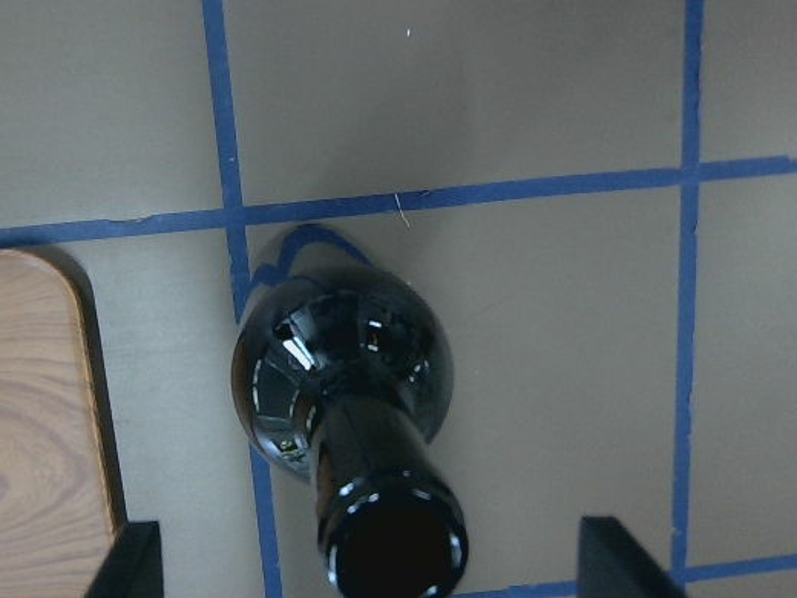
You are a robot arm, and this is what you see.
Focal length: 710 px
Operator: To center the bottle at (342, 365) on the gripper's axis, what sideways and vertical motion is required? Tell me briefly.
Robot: Move 3 mm left and 30 mm up.
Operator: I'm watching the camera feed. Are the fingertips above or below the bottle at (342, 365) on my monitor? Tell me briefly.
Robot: The fingertips appear below the bottle at (342, 365) in the photo.
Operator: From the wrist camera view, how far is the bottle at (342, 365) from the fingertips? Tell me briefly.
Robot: About 53 mm.
